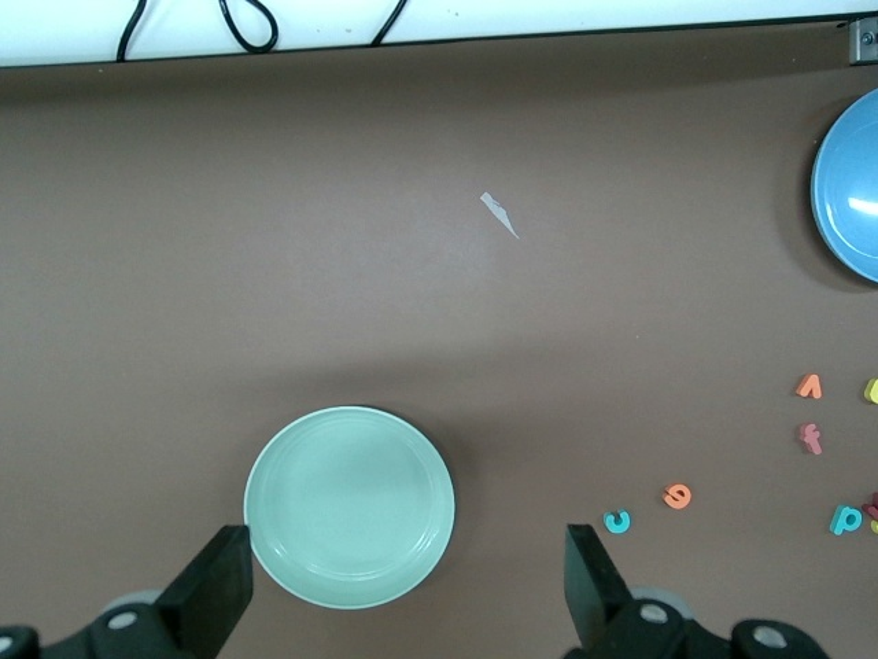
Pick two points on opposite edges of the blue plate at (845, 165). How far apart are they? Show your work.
Real span ≈ 14.4 cm
Edge pixels: (845, 111), (845, 264)
Apparent span = 264 − 111 = 153 px
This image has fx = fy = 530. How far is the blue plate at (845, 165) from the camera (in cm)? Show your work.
Depth = focal length × real span ÷ apparent span = 530 × 14.4 ÷ 153 = 49.9 cm
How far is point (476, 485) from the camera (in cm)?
53.1
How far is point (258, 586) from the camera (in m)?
0.527
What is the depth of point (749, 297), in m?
0.530
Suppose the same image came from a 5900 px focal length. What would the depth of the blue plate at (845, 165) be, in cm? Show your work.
Depth = focal length × real span ÷ apparent span = 5900 × 14.4 ÷ 153 = 555.3 cm
